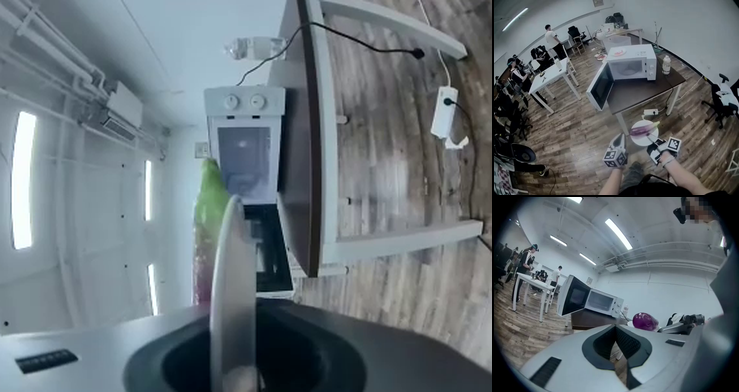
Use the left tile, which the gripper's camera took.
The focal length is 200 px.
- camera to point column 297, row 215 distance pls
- roughly 51.3 centimeters
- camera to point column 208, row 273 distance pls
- roughly 11.3 centimeters
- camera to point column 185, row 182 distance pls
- roughly 491.5 centimeters
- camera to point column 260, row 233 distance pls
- roughly 65.6 centimeters
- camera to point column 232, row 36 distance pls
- roughly 199.9 centimeters
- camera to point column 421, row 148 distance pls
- roughly 79.2 centimeters
